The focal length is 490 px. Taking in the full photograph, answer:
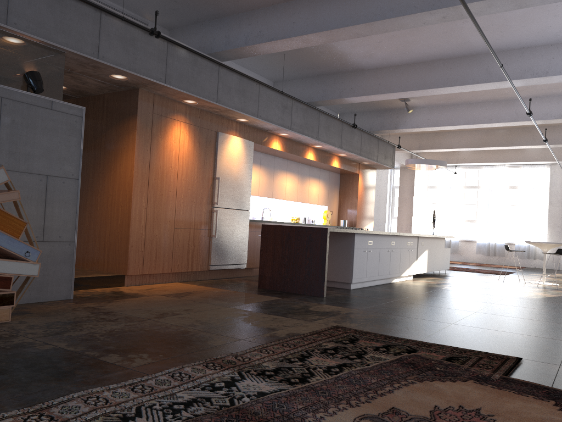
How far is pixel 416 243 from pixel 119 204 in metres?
6.11

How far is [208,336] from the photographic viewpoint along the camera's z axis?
398cm

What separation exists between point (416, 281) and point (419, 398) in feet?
24.5

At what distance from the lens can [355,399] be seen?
2611mm

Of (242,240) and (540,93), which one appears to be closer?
(242,240)

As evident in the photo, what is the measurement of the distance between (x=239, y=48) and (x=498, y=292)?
238 inches

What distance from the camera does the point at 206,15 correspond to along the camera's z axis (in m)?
7.14

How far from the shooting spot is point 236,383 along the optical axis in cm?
273

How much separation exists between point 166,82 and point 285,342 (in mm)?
4150

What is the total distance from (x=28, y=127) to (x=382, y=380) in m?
4.27

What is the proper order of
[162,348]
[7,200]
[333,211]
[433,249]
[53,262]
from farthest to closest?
[333,211] → [433,249] → [53,262] → [7,200] → [162,348]

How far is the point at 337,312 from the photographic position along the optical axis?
5531mm

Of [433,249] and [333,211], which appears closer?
[433,249]

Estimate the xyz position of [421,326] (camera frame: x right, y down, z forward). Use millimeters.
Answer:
(1227, 1070, 4983)

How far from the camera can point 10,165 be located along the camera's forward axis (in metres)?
4.79

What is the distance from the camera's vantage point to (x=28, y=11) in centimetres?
489

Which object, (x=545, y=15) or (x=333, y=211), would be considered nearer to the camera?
(x=545, y=15)

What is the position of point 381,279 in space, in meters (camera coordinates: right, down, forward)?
(1.45, 1.06, 8.85)

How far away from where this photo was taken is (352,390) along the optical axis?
2752mm

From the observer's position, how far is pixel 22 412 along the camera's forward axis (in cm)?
218

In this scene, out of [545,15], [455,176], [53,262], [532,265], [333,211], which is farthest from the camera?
[455,176]

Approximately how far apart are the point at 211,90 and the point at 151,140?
1140 mm

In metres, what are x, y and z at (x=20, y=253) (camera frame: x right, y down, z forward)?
(-2.43, 0.28, 4.19)
